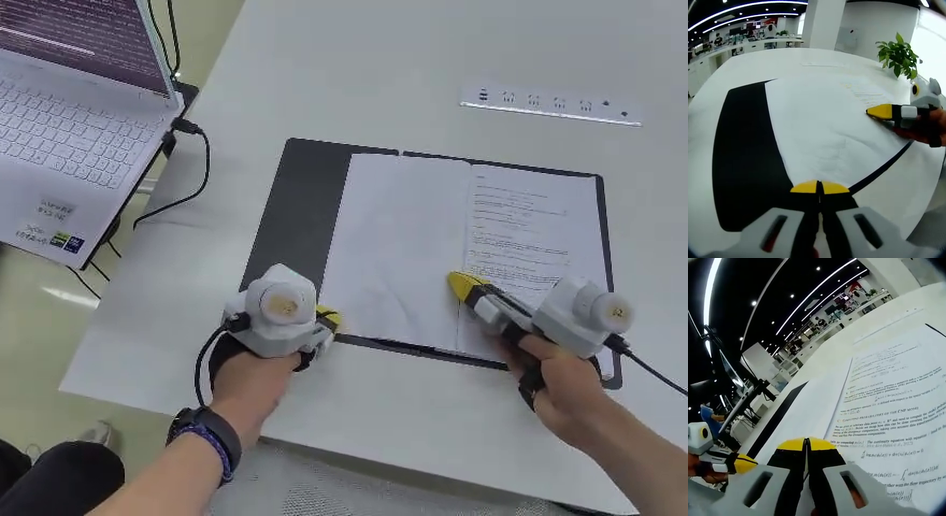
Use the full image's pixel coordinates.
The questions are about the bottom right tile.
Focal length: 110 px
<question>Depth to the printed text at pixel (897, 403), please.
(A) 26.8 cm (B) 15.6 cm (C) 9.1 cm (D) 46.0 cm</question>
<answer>(C)</answer>
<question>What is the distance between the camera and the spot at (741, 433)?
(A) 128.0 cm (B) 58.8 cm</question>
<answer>(A)</answer>
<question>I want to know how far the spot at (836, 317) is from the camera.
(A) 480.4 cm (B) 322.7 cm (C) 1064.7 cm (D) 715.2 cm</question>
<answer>(A)</answer>
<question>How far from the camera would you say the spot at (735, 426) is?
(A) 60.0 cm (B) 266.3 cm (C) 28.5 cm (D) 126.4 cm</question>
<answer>(D)</answer>
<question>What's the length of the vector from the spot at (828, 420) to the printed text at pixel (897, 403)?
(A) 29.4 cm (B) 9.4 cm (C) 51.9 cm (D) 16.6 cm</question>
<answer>(B)</answer>
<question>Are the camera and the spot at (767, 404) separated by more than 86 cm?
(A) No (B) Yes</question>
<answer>(B)</answer>
